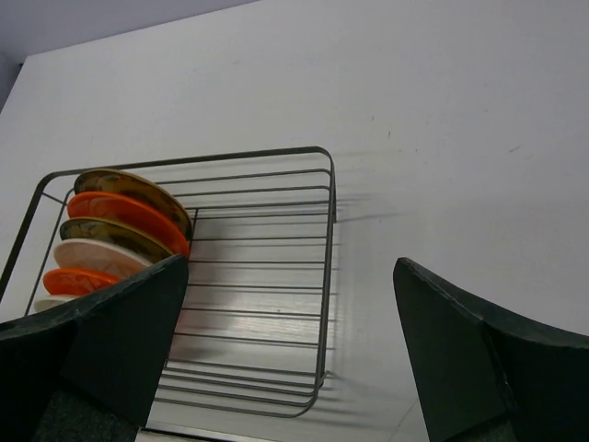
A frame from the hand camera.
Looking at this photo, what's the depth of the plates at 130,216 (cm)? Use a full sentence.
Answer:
The distance between the lens and the plates at 130,216 is 39.1 cm.
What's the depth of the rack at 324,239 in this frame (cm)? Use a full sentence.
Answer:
In this image, the depth of the rack at 324,239 is roughly 44.5 cm.
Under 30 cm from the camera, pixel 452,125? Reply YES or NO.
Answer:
NO.
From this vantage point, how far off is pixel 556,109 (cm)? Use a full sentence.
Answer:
In this image, the depth of pixel 556,109 is roughly 41.9 cm.
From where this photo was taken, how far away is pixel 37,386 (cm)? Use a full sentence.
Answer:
Pixel 37,386 appears at a camera distance of 6.7 cm.
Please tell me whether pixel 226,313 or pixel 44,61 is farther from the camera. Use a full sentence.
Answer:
In this photo, of pixel 226,313 and pixel 44,61, the more distant one is pixel 44,61.
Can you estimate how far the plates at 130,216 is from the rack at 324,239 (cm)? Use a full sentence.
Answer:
The distance separating the rack at 324,239 and the plates at 130,216 is roughly 22.3 cm.
